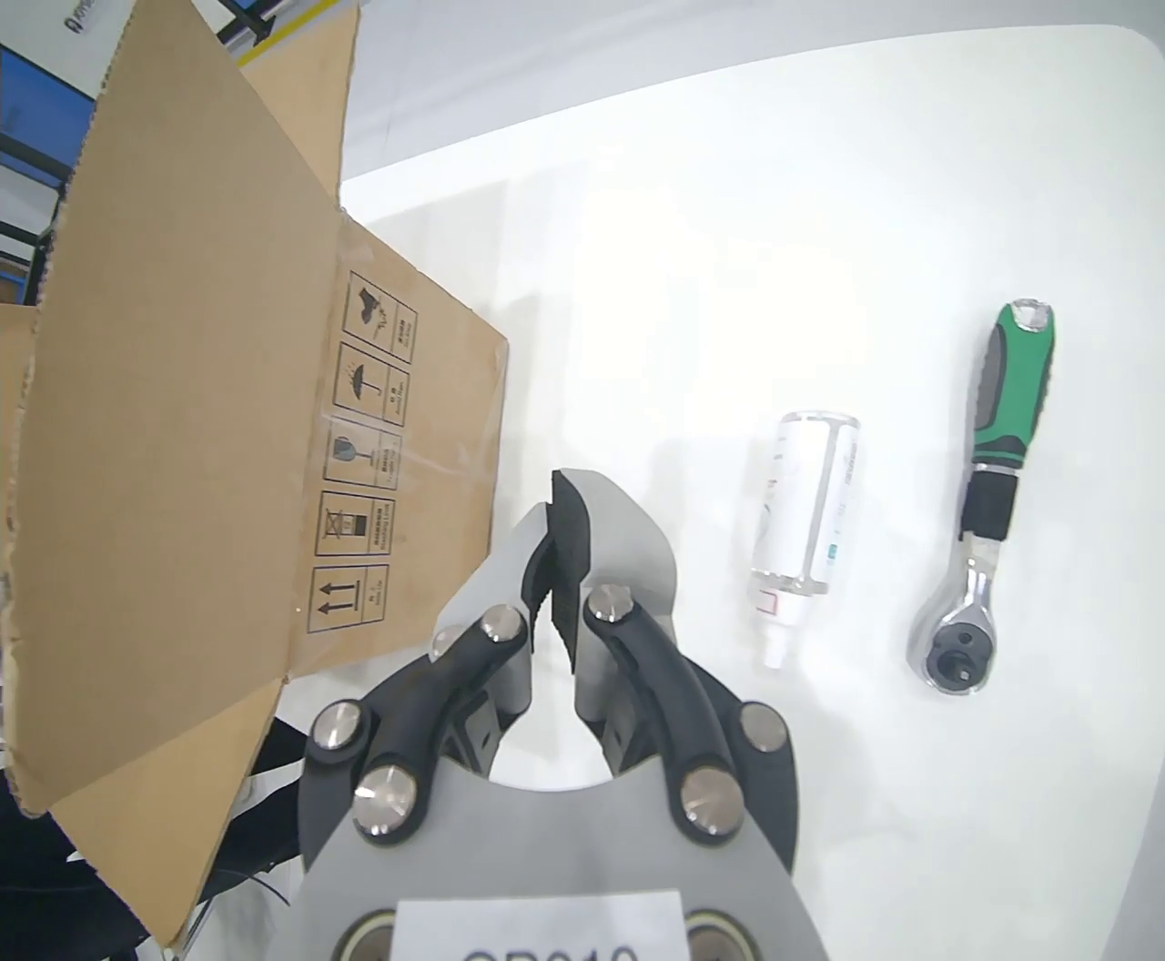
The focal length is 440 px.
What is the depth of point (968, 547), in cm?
20.9
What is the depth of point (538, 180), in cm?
36.5
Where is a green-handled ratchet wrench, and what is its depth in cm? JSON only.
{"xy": [952, 645], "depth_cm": 20.3}
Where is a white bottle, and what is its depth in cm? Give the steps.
Pixel: (811, 469)
Edge pixels: (772, 667), (823, 411)
Apparent size = √((823 - 772)² + (667 - 411)²) = 261 px
Real size ≈ 14.7 cm
Depth = focal length × real size / apparent size = 440 × 14.7 / 261 = 24.8 cm
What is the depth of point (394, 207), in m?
0.45
